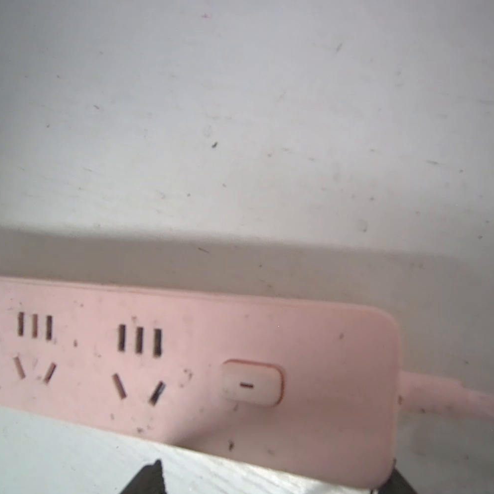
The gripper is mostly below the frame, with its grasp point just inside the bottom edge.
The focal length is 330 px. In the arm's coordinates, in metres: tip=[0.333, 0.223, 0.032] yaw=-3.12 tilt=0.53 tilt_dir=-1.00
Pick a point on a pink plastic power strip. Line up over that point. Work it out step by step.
Pink plastic power strip: at (264, 381)
Going straight down, the gripper lands at: (284, 448)
Offset right in the picture: about 0.002 m
Offset up in the picture: about 0.030 m
Picture right, in the arm's axes = (cos(yaw), sin(yaw)) = (cos(-3.12), sin(-3.12)) = (-1.000, -0.022)
Picture up, in the arm's axes = (-sin(yaw), cos(yaw)) = (0.022, -1.000)
Move = offset right * picture right + offset up * picture up = 0.002 * (-1.000, -0.022) + 0.030 * (0.022, -1.000) = (-0.001, -0.030) m
Target = tip + move = (0.333, 0.223) + (-0.001, -0.030) = (0.332, 0.193) m
Length of the move = sqrt((-0.001)^2 + (-0.030)^2) = 0.030 m
Lined up before moving (within 0.02 m)? 0.030 >= 0.02, so no
